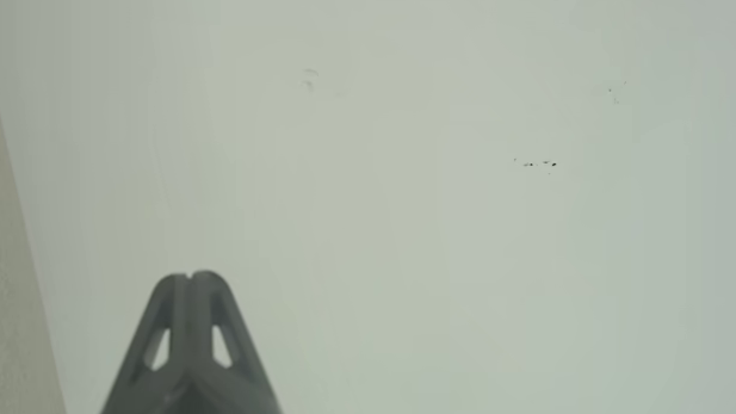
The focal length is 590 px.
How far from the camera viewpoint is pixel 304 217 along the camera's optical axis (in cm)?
66.9

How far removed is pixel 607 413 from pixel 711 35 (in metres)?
0.521

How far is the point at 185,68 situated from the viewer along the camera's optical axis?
0.556 metres

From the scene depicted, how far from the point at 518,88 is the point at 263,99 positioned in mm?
256

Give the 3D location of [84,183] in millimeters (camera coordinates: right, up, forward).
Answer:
(-304, 29, 587)

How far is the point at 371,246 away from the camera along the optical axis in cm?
70.9

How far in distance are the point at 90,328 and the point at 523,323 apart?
0.558m

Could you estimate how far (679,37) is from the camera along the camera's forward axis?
0.652 metres

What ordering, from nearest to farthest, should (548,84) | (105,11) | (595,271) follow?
(105,11) < (548,84) < (595,271)

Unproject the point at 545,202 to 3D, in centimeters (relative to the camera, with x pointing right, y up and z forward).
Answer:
(19.2, 0.4, 72.4)

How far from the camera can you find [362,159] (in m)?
0.650

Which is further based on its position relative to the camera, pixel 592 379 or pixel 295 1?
pixel 592 379

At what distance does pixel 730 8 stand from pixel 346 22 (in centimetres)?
36.4

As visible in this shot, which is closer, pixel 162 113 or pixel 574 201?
pixel 162 113

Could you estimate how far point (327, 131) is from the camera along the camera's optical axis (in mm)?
625

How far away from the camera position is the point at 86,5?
0.505m

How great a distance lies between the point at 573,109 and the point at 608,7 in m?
0.100

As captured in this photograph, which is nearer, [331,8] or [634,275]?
[331,8]

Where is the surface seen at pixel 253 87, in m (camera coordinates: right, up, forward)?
(-0.113, 0.119, 0.582)

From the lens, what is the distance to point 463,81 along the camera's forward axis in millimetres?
631

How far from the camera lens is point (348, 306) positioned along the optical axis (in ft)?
2.451

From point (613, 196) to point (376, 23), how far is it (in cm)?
34.2

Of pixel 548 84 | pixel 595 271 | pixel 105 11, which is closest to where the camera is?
pixel 105 11
